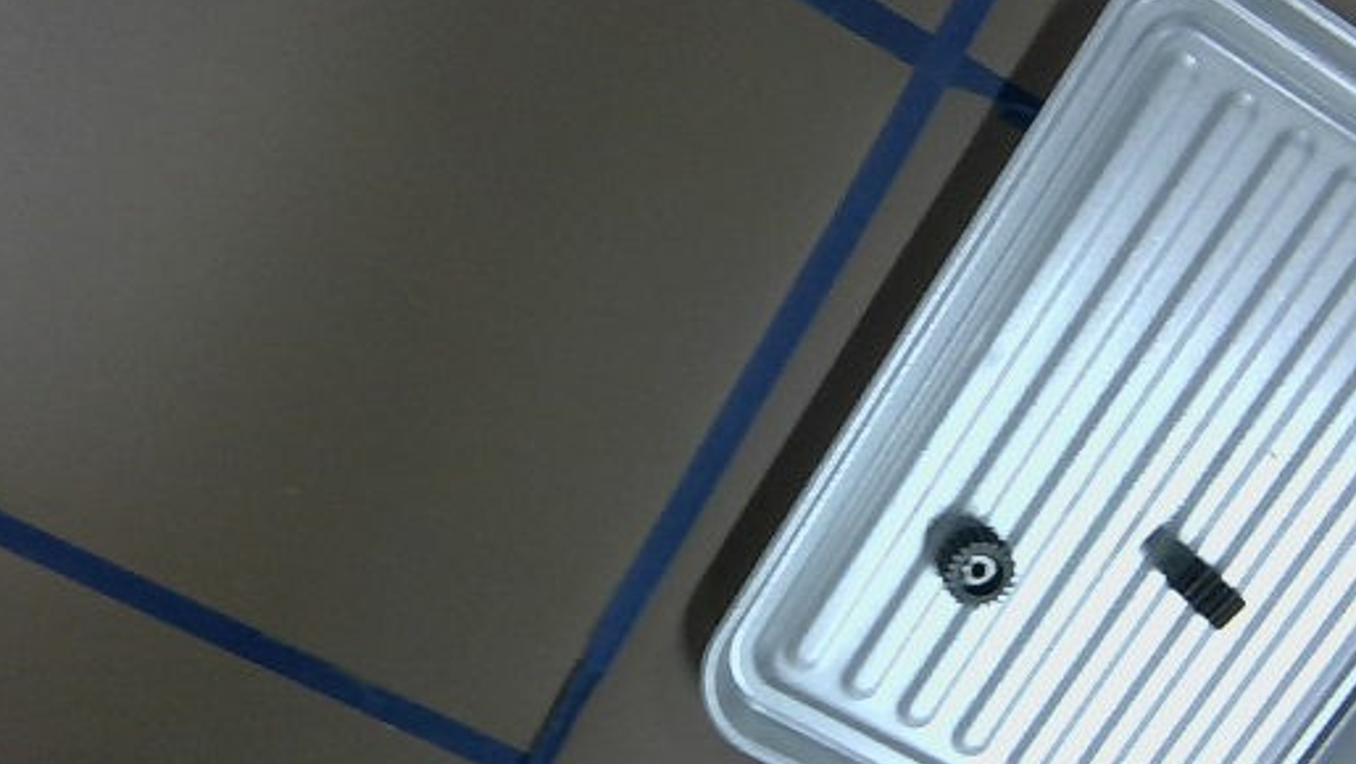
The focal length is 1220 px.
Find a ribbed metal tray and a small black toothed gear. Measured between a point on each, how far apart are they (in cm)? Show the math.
Ribbed metal tray: at (1265, 306), depth ≈ 34.8 cm
Small black toothed gear: at (972, 557), depth ≈ 34.9 cm
Offset across the image ≈ 10.9 cm
Depth offset = 34.9 − 34.8 = 0.1 cm
Distance = √(offset across the image² + depth offset²) = √(10.9² + 0.1²) = 10.9 cm
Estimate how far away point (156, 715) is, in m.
0.359
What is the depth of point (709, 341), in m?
0.342
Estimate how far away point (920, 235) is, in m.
0.338
